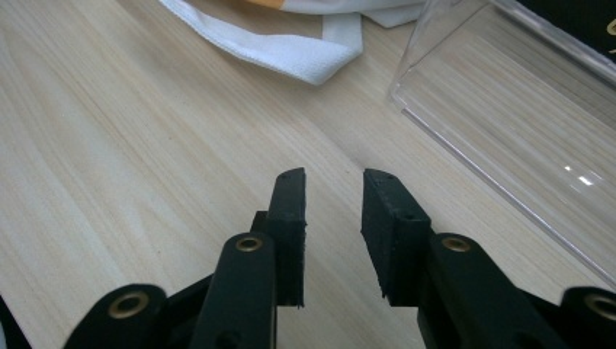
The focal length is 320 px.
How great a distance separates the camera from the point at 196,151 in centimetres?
15.9

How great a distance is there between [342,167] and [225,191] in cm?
5.8

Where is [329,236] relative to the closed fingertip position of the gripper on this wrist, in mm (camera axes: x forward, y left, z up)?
(33, -1, -22)

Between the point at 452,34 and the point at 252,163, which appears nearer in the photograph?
the point at 252,163

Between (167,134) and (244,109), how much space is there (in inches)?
1.63

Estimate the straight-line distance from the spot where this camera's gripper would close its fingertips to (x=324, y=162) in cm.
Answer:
4.7

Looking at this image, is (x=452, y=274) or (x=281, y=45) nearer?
(x=452, y=274)

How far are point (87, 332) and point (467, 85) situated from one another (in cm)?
19.1

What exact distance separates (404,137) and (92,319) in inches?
5.79

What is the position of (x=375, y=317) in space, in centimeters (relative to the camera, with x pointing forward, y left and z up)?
(13.4, -2.9, -6.1)

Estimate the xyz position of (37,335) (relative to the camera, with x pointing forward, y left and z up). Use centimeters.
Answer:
(13.0, 11.2, -6.7)

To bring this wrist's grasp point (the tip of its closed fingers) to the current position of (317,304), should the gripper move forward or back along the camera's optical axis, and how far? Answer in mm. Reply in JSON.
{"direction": "forward", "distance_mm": 23}

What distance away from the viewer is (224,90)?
0.172 meters

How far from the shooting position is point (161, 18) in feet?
0.622

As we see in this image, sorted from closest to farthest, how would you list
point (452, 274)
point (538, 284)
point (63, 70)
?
1. point (452, 274)
2. point (538, 284)
3. point (63, 70)

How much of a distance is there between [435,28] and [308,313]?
17.4 cm

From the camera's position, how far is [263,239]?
0.237 feet

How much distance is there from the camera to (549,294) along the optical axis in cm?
13.8

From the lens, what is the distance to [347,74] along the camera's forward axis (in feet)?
0.578

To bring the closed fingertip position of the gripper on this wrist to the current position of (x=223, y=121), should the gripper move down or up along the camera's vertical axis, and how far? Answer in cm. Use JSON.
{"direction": "up", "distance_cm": 3.4}

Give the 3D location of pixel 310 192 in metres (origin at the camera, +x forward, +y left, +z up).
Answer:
(0.153, -0.001, -0.009)

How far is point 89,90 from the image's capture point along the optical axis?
17.1 centimetres

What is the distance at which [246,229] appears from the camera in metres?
0.146

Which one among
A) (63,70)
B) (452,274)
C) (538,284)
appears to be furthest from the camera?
(63,70)

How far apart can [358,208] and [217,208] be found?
0.067 meters

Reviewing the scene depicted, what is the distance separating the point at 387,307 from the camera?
13.5 cm
